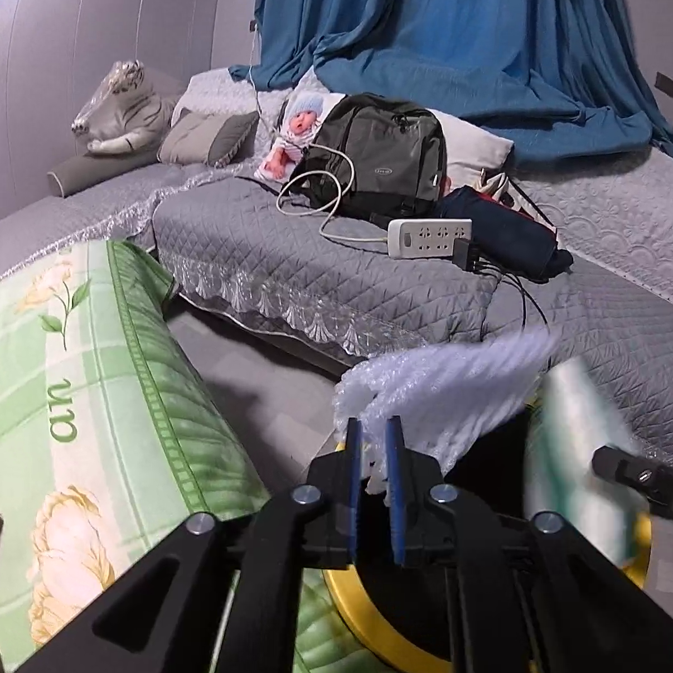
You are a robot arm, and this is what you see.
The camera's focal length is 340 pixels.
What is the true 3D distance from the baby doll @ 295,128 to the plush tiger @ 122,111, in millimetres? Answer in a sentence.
The vector from the baby doll @ 295,128 to the plush tiger @ 122,111 has a length of 1047 mm.
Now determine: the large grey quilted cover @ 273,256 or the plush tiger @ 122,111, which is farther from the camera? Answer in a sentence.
Between the large grey quilted cover @ 273,256 and the plush tiger @ 122,111, the more distant from the lens is the plush tiger.
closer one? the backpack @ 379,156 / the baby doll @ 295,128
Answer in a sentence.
Looking at the backpack @ 379,156 and the baby doll @ 295,128, the camera sits closer to the backpack.
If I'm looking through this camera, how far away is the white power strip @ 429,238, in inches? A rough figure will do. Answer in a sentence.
The distance between the lens and the white power strip @ 429,238 is 26 in.
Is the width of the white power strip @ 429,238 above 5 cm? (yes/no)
Yes.
